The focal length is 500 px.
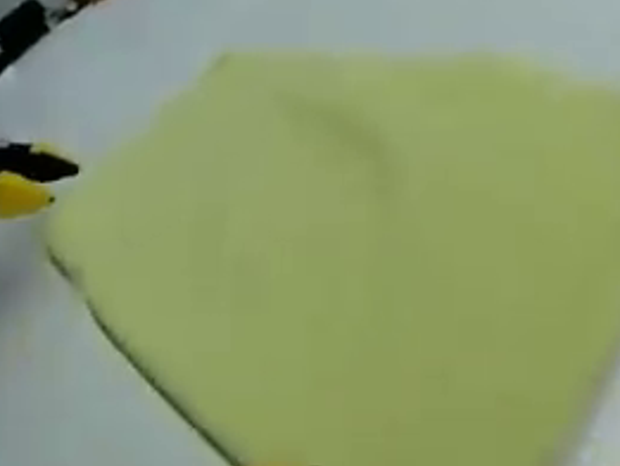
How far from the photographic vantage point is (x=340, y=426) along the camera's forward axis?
15.5cm

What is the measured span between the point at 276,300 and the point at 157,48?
1.545 feet

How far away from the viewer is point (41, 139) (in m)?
0.555

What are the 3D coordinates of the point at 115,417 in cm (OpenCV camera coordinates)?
(-9.1, 7.9, 20.4)

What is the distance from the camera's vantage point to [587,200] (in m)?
0.167

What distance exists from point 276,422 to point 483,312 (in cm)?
8.1

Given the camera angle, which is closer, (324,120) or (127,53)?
(324,120)

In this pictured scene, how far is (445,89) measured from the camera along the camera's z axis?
0.250m

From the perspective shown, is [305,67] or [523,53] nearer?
[523,53]

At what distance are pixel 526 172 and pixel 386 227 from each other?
0.061 meters

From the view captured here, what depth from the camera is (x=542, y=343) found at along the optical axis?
141mm

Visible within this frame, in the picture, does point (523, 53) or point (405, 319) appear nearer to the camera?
point (405, 319)

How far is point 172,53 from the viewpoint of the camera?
52.2 centimetres

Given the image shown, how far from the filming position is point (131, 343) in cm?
22.7

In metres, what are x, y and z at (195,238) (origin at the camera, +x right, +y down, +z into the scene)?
(-0.059, 0.003, 0.254)

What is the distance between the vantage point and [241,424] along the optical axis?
0.565 ft

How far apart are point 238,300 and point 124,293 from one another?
8.0cm

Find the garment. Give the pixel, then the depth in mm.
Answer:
[400,262], 187 mm
